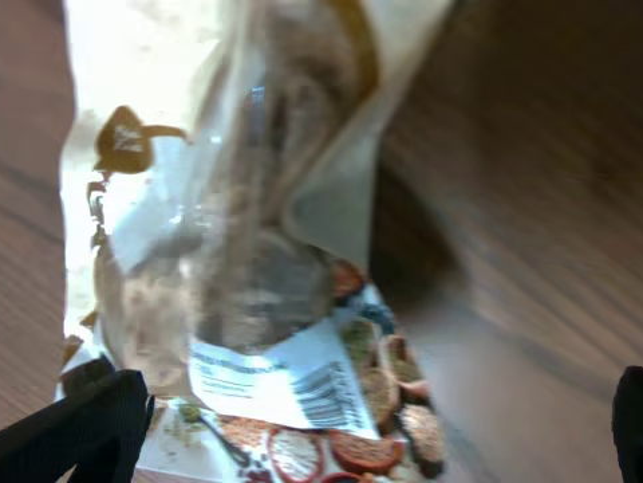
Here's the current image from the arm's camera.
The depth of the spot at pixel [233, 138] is 0.127 m.
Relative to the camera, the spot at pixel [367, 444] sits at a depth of 0.122 m.
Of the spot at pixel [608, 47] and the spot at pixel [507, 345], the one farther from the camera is the spot at pixel [507, 345].
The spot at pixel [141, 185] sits 0.157 m from the camera.
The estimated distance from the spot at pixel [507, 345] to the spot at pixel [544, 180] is 0.059 m.
